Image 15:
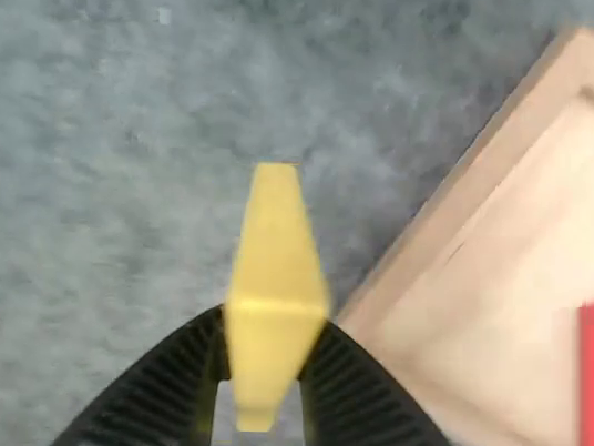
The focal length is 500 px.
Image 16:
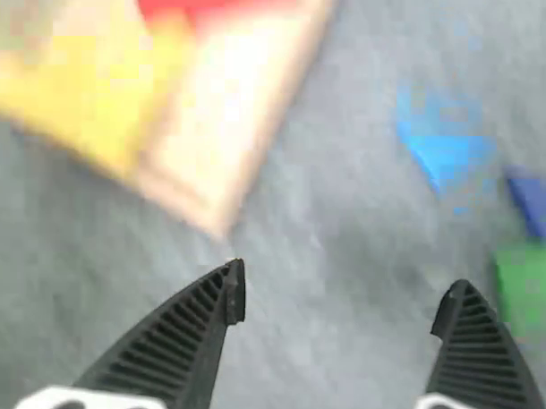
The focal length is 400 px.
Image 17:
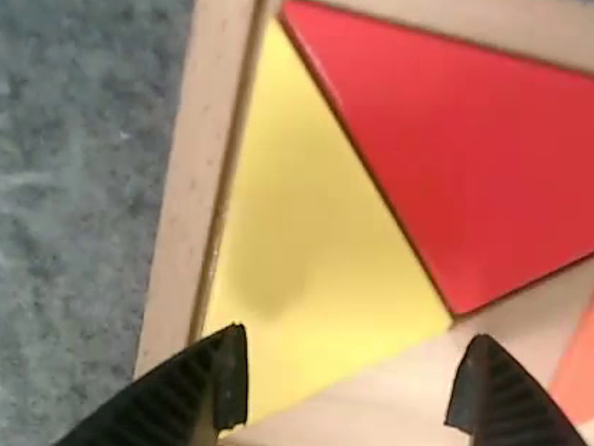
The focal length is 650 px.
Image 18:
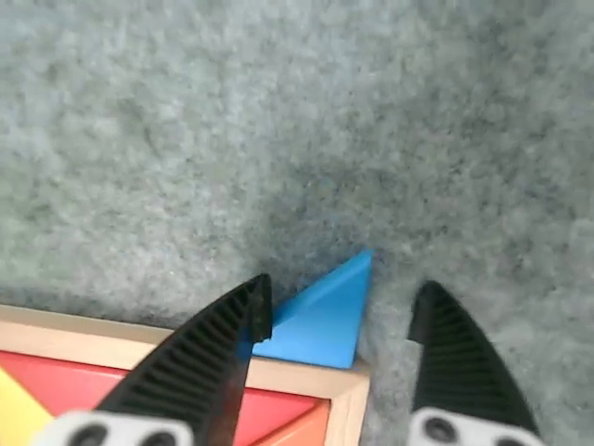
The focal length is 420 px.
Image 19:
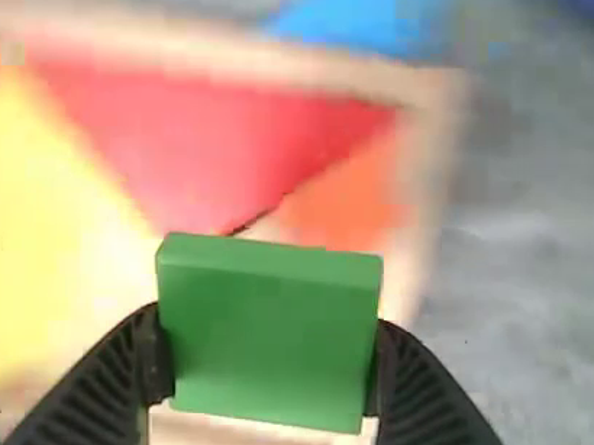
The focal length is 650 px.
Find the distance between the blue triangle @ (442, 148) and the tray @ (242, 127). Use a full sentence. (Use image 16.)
The segment joining the blue triangle @ (442, 148) and the tray @ (242, 127) has a length of 93 mm.

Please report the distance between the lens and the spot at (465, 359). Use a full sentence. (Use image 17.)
In camera coordinates, the spot at (465, 359) has a depth of 117 mm.

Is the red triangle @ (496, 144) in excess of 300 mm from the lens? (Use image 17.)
No.

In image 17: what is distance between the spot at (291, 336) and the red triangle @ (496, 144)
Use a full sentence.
The real-world distance between the spot at (291, 336) and the red triangle @ (496, 144) is approximately 56 mm.

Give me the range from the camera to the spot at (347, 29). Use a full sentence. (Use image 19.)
From the look of it, the spot at (347, 29) is 158 mm from the camera.

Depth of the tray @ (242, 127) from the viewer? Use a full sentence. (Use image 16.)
The tray @ (242, 127) is at a depth of 186 mm.

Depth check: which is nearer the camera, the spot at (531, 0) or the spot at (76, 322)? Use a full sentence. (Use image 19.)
Between the spot at (531, 0) and the spot at (76, 322), the lens is nearest to the spot at (531, 0).

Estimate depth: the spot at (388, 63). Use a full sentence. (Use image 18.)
The camera sees the spot at (388, 63) at a depth of 106 mm.

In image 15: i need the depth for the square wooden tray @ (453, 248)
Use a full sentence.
The depth at the square wooden tray @ (453, 248) is 157 mm.

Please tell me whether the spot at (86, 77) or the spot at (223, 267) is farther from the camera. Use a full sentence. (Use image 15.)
Comparing how far the spot at (86, 77) and the spot at (223, 267) are from the camera, the farther is the spot at (223, 267).

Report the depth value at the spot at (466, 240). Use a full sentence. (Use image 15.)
From where the picture was taken, the spot at (466, 240) is about 157 mm away.

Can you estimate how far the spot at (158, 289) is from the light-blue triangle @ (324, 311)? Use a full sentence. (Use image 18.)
In the real scene, the light-blue triangle @ (324, 311) and the spot at (158, 289) are separated by 51 mm, point to point.

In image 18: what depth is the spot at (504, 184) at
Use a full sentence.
The spot at (504, 184) has a depth from the camera of 113 mm.

